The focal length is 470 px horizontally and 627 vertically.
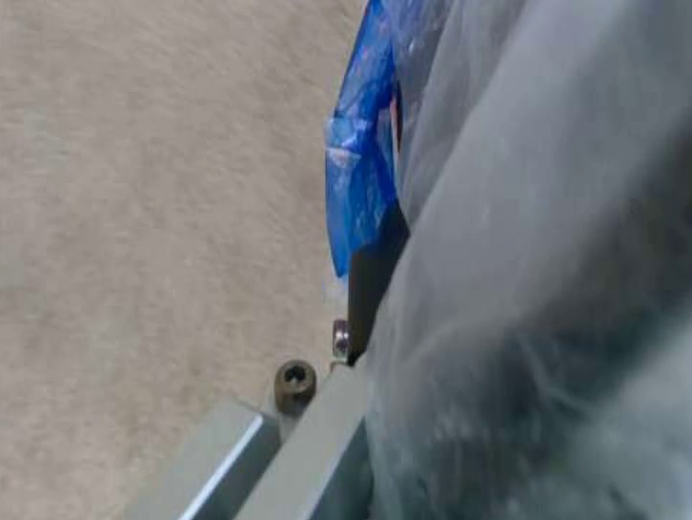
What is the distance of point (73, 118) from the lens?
278 millimetres

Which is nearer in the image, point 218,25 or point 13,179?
point 13,179

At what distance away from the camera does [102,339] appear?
300mm

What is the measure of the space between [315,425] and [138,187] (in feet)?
0.83

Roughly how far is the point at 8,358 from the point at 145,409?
0.267 ft

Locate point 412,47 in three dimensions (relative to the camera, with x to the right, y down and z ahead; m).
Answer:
(0.016, -0.038, 0.107)

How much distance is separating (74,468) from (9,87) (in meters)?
0.18

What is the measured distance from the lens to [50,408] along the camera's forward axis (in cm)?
29.3

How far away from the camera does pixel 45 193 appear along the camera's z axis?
276mm

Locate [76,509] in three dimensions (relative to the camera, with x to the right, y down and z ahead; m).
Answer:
(-0.174, 0.120, 0.310)

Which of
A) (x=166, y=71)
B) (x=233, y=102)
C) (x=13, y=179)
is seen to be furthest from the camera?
(x=233, y=102)

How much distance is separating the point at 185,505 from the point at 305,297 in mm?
288

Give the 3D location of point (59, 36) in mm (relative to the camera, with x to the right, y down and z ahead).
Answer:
(-165, -97, 270)

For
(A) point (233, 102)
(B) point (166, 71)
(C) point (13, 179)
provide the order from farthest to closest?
(A) point (233, 102)
(B) point (166, 71)
(C) point (13, 179)

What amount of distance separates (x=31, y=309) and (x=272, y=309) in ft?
0.49

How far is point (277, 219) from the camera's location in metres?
0.35

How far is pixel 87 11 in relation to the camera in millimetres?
274

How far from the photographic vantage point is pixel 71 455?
0.992ft

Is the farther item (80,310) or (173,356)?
(173,356)

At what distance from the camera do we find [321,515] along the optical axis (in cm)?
7.4

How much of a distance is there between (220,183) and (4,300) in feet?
0.44

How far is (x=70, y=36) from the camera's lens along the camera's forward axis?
0.893ft

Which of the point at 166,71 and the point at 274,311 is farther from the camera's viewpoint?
the point at 274,311
